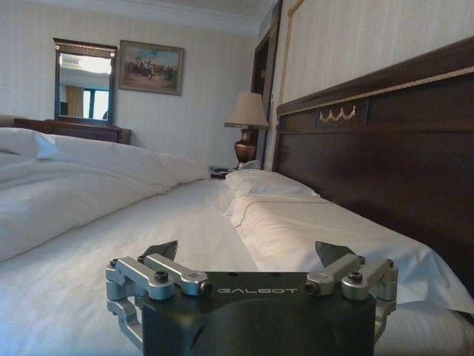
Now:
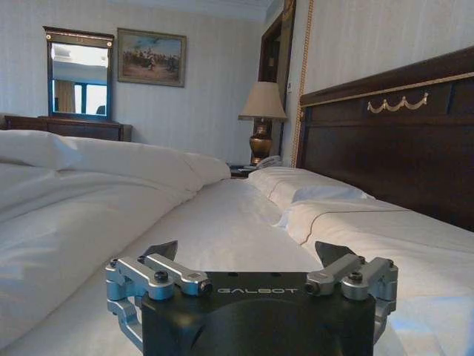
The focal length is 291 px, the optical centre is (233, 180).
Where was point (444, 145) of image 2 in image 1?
[364, 150]
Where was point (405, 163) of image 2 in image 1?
[342, 165]
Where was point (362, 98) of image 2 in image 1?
[316, 109]
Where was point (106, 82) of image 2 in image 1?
[108, 90]
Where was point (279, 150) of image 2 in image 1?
[263, 155]
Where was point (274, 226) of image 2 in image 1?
[223, 215]
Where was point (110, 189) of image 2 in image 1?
[80, 176]
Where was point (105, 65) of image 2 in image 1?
[109, 74]
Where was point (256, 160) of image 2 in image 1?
[240, 164]
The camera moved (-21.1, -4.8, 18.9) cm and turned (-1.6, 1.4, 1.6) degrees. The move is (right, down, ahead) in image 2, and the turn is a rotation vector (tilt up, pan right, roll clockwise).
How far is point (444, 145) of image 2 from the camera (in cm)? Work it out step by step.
Same point in image 1: (364, 150)
Lens distortion: small
Corrected for the turn = (364, 150) rotated by (1.6, -1.4, -1.6) degrees = (355, 139)
Disparity in x = 355 - 444 = -89 px
Pixels from centre = 355 - 233 = 122 px
Depth = (focal length * move right - pixels from centre * move ahead) / disparity = (291 * (-21.1) - 122 * 18.9) / (-89) = (-6140.1 - 2305.8) / (-89) = -8445.9 / (-89) = 94.9 cm
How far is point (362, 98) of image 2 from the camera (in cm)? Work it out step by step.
Same point in image 1: (316, 109)
Lens distortion: small
Corrected for the turn = (316, 109) rotated by (1.6, -1.4, -1.6) degrees = (307, 99)
Disparity in x = 307 - 362 = -55 px
Pixels from centre = 307 - 233 = 74 px
Depth = (focal length * move right - pixels from centre * move ahead) / disparity = (291 * (-21.1) - 74 * 18.9) / (-55) = (-6140.1 - 1398.6) / (-55) = -7538.7 / (-55) = 137.1 cm
